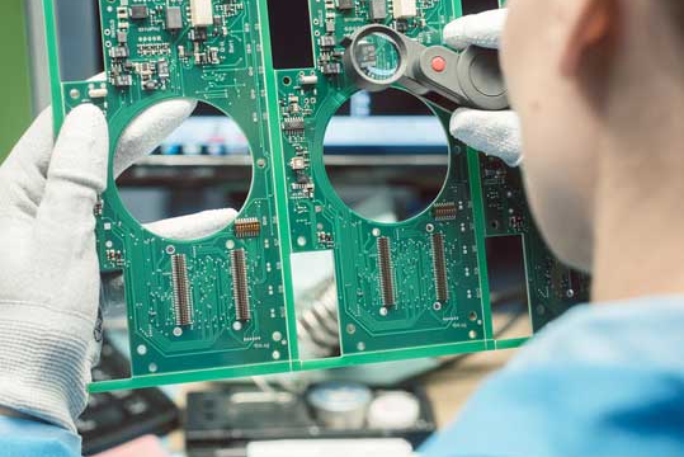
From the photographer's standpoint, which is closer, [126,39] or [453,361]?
[126,39]

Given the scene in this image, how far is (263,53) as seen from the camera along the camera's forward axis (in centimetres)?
90

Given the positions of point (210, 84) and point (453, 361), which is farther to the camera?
point (453, 361)

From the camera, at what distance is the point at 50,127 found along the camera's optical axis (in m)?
0.86

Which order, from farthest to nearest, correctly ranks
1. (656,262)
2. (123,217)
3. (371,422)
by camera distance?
1. (371,422)
2. (123,217)
3. (656,262)

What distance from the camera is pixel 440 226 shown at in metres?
0.91

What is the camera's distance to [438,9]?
91 centimetres

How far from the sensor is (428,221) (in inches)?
35.9

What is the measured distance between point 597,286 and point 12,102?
2.32 feet

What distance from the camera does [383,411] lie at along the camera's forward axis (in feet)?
3.75

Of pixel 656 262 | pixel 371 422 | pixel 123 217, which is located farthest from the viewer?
pixel 371 422

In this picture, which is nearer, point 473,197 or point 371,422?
point 473,197

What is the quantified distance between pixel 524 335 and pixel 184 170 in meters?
0.41

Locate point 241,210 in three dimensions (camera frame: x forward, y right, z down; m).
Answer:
(0.89, -0.07, -0.01)

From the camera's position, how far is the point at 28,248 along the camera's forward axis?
0.81m

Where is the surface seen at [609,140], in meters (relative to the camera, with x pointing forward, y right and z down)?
(0.56, 0.11, -0.04)

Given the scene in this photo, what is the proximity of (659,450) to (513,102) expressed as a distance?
20cm

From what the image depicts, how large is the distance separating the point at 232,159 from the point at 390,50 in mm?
329

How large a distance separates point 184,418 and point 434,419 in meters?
0.21

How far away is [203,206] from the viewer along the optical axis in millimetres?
1368

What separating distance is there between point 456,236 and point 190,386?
1.30 ft

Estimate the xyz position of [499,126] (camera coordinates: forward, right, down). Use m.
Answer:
(0.88, 0.10, -0.07)

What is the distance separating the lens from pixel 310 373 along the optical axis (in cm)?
121
